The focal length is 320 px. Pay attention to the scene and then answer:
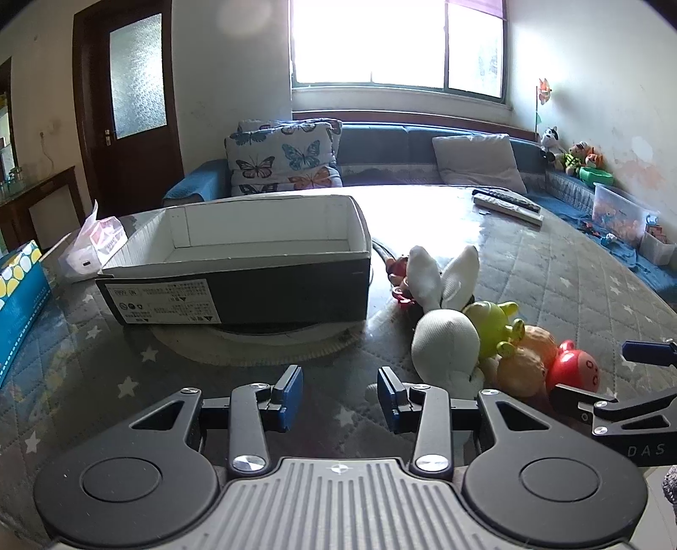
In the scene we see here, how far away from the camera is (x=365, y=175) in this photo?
1.849m

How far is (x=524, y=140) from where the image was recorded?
1.941 metres

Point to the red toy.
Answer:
[573,372]

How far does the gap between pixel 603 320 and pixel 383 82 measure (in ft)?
9.055

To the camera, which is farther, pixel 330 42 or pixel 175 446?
pixel 330 42

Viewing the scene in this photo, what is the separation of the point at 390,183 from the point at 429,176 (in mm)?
300

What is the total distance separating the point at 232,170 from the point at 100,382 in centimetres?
161.7

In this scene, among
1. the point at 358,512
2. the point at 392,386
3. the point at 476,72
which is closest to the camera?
the point at 358,512

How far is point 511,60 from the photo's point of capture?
202.4cm

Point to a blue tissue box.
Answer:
(19,305)

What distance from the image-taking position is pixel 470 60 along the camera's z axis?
216.5cm

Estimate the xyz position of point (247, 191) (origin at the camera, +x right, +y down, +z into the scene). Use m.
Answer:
(-0.504, -0.569, 1.568)

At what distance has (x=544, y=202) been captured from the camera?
5.492 feet

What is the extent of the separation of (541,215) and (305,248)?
0.487m

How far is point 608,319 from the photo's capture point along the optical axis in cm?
28.7

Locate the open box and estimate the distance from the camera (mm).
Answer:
[237,271], 254 mm

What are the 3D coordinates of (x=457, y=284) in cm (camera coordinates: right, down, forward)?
(9.8, -1.0, 25.4)

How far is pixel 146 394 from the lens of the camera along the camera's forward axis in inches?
8.69

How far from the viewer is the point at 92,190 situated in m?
1.747

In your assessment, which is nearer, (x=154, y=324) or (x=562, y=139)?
(x=154, y=324)

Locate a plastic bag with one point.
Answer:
[95,246]

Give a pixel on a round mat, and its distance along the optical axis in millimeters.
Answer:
(262, 347), 275 millimeters

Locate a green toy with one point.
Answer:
(493,324)
